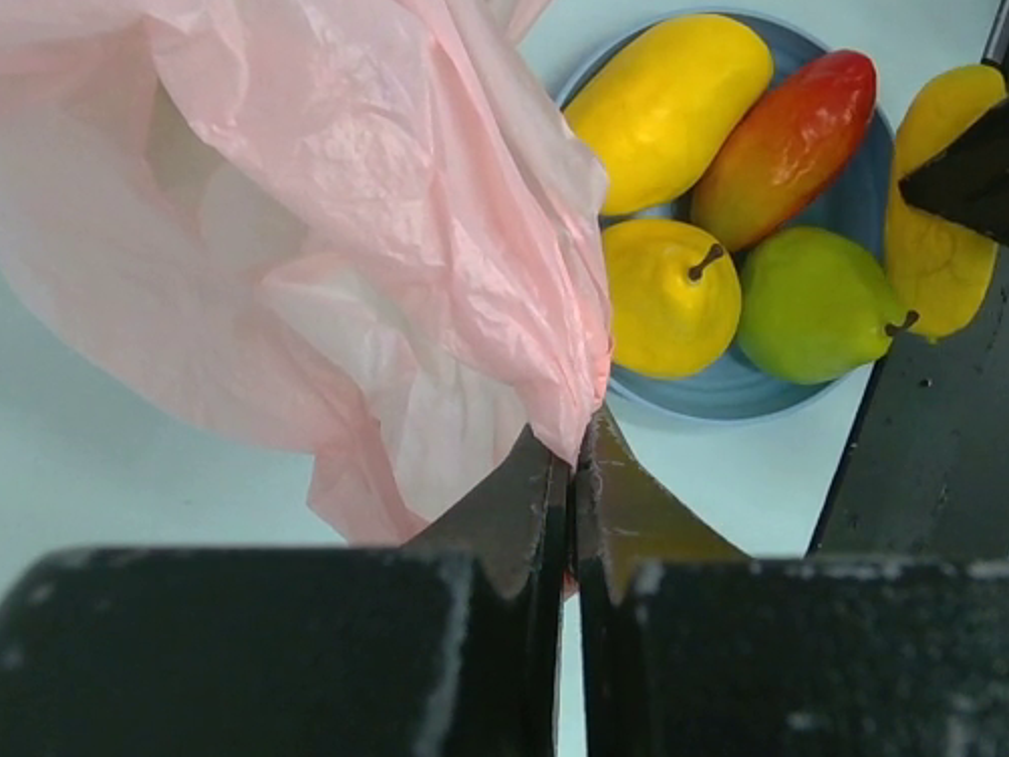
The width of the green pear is 69 millimetres.
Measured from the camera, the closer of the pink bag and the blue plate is the pink bag.
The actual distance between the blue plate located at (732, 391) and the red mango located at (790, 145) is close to 122 millimetres.
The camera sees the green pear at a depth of 329 millimetres.
